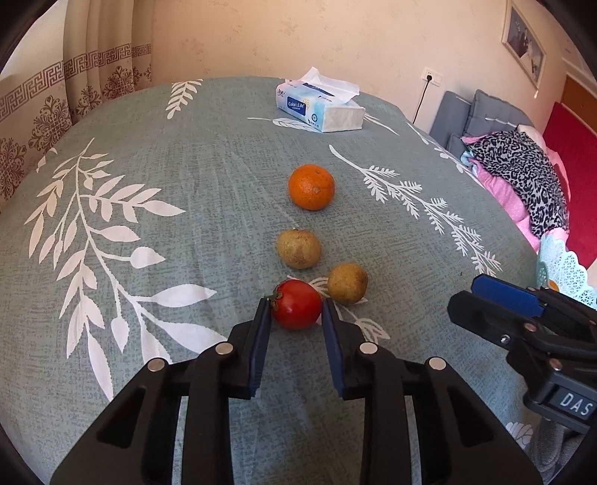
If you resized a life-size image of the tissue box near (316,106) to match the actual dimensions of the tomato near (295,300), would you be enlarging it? no
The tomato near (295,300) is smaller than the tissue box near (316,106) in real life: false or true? true
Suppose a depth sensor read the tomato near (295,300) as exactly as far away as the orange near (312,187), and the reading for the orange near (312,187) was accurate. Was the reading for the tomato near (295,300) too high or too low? too high
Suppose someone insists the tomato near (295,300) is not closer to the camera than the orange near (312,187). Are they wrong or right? wrong
